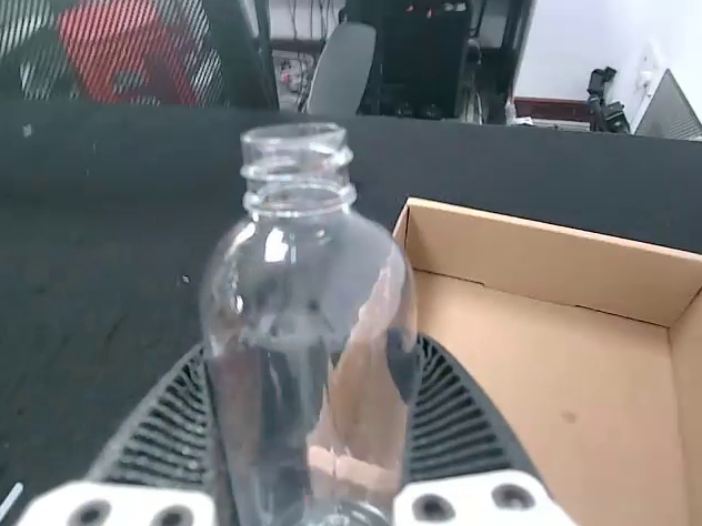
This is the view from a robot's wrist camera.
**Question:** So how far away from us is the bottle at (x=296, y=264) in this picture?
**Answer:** 12.1cm.

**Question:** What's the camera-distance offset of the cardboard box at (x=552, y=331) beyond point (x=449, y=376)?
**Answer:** 12.6cm.

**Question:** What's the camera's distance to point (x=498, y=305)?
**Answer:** 27.0cm.

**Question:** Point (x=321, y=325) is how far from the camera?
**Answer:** 12.2cm.

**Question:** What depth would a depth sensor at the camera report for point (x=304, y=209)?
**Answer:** 11.7cm.

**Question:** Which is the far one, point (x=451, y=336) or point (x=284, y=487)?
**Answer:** Point (x=451, y=336).

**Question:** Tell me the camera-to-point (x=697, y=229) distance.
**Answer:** 30.0cm.

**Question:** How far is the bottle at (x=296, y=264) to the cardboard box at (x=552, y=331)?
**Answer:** 18.3cm.

